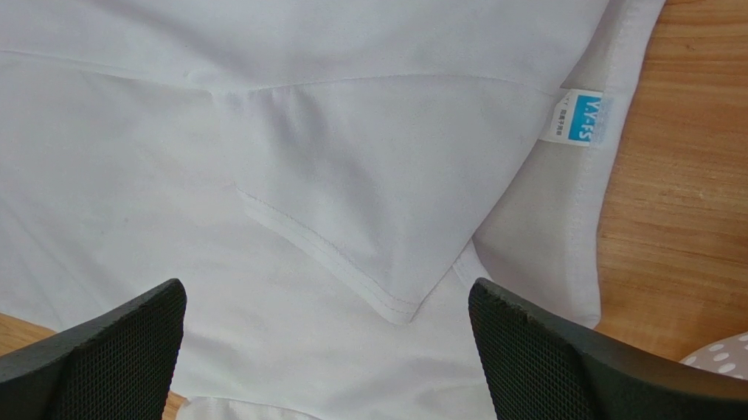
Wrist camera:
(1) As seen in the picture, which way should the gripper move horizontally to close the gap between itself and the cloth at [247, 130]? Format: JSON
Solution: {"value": "left"}
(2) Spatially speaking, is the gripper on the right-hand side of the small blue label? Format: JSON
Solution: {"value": false}
